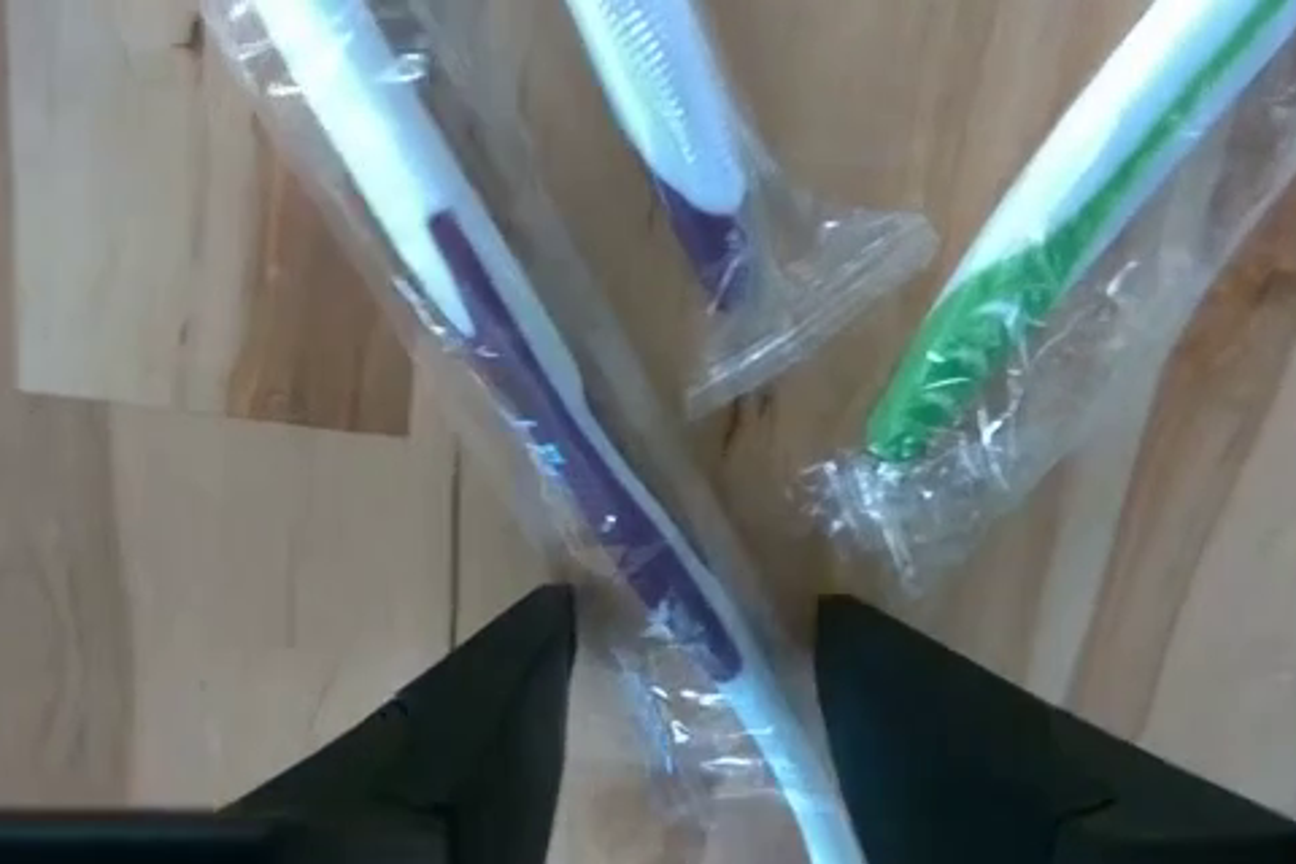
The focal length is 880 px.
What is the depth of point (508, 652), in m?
0.086
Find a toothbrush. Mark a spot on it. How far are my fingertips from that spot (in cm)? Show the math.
Where the fingertips would meet: at (688, 646), depth ≈ 11.0 cm
Toothbrush: at (1192, 55), depth ≈ 8.1 cm
Ahead = object depth − fingertip depth = 8.1 − 11.0 = -2.9 cm
Right of the fingertips ≈ 4.5 cm
Down from the fingertips ≈ -6.0 cm
Total distance = √(ahead² + right² + down²) = √((-2.9)² + 4.5² + (-6.0)²) = 8.0 cm
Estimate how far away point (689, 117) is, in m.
0.083
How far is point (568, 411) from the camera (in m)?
0.090
